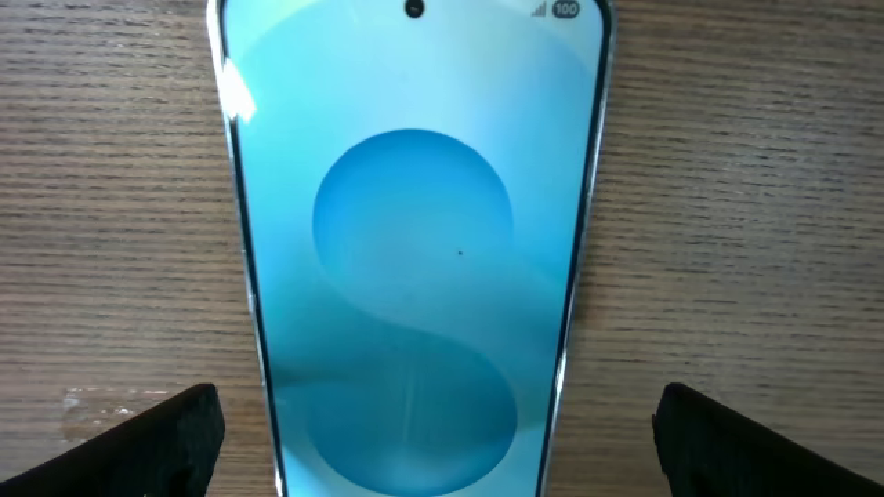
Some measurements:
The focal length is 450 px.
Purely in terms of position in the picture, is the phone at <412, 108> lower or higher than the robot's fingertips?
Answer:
higher
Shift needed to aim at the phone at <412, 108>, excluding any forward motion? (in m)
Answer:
0.005 m to the left, 0.059 m up
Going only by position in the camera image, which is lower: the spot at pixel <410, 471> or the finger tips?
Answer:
the spot at pixel <410, 471>
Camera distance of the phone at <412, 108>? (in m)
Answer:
0.085 m
